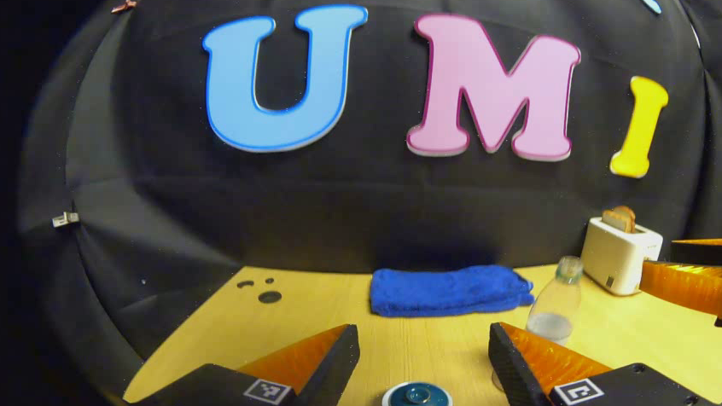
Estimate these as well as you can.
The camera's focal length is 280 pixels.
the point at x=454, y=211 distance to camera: 52.2 centimeters
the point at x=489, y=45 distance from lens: 37.8 centimeters
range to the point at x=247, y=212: 56.5 centimeters
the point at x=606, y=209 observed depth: 46.8 centimeters
